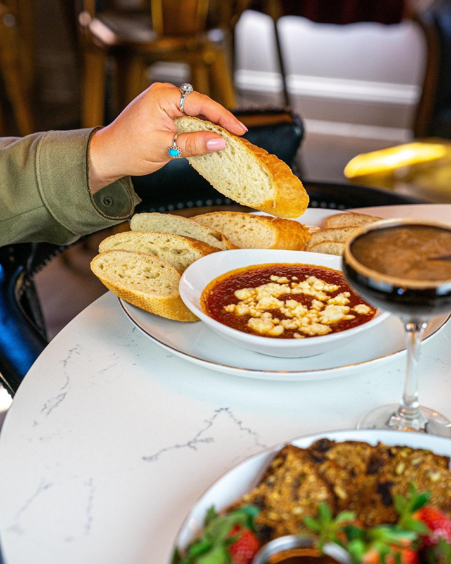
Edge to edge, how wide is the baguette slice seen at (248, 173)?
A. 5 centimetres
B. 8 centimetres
A
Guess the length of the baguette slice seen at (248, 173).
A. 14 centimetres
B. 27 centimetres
A
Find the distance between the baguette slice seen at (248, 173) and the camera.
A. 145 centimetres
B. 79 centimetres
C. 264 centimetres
B
